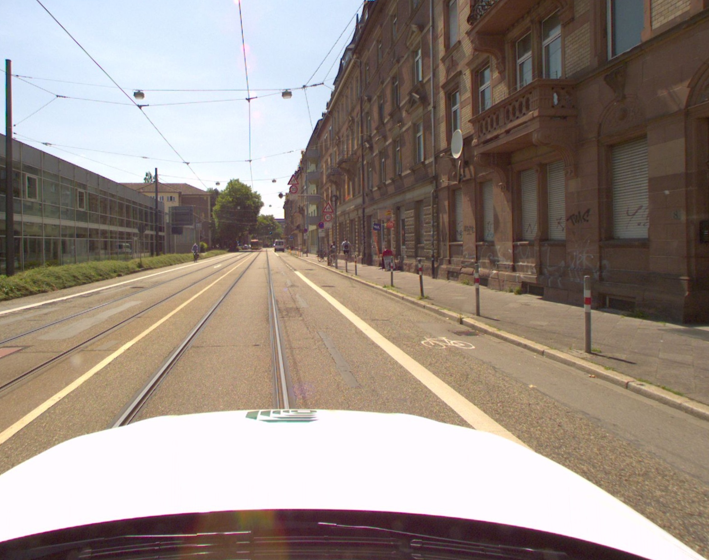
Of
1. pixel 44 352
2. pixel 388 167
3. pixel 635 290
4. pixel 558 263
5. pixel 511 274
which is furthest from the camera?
pixel 388 167

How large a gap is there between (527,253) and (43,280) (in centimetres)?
1588

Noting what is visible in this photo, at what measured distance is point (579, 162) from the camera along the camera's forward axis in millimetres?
10422

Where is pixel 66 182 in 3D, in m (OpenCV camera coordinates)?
(-18.90, -6.25, 25.35)

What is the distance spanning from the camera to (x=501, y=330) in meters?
8.11

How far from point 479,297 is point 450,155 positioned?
643 cm

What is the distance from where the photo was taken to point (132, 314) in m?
8.89

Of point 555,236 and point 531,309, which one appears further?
point 555,236

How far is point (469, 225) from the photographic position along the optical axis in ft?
51.5

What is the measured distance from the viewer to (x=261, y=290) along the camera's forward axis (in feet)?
46.5

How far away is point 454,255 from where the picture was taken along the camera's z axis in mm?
17003

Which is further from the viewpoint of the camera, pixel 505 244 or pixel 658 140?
pixel 505 244

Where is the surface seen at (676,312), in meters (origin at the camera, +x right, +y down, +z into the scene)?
(5.15, 0.48, 8.37)

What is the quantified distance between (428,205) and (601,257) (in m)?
9.57

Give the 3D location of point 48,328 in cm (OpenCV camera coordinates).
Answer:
(-559, 91, 721)

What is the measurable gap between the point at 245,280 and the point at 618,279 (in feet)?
42.2

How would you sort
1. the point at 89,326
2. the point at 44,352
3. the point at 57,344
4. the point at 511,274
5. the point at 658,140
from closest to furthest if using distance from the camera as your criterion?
the point at 44,352 → the point at 57,344 → the point at 89,326 → the point at 658,140 → the point at 511,274

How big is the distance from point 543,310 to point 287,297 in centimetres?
624

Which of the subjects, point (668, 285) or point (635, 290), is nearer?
point (668, 285)

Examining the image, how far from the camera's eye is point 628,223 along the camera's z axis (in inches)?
382

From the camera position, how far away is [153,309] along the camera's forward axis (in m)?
9.59

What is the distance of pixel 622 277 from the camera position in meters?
9.64

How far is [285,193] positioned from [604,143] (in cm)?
2222
